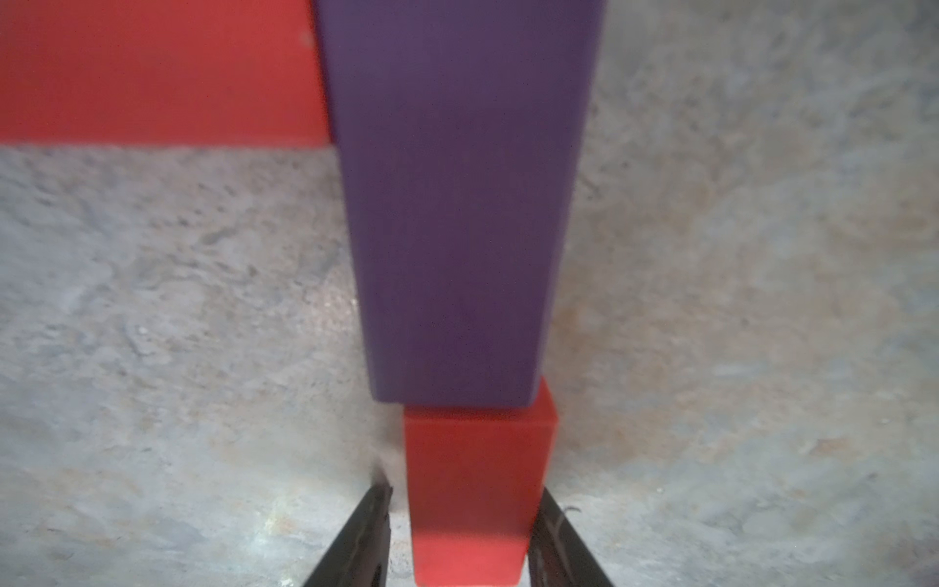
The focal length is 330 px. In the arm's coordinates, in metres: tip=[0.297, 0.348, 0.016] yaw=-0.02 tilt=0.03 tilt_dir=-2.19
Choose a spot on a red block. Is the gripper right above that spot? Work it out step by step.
Red block: pixel (480, 551)
Where the gripper would land: (458, 495)
Error right in the picture ≈ 0.006 m
Error up in the picture ≈ -0.002 m
Picture right, in the arm's axes = (cos(yaw), sin(yaw)) = (cos(-0.02), sin(-0.02)) = (1.000, -0.020)
Picture up, in the arm's axes = (-sin(yaw), cos(yaw)) = (0.020, 1.000)
Move = error right * picture right + error up * picture up = 0.006 * (1.000, -0.020) + (-0.002) * (0.020, 1.000) = (0.006, -0.002) m
New position = tip + move = (0.297, 0.348) + (0.006, -0.002) = (0.303, 0.346) m
Length of the move = sqrt(0.006^2 + (-0.002)^2) = 0.006 m
Lined up (within 0.02 m)? 0.006 < 0.02, so yes
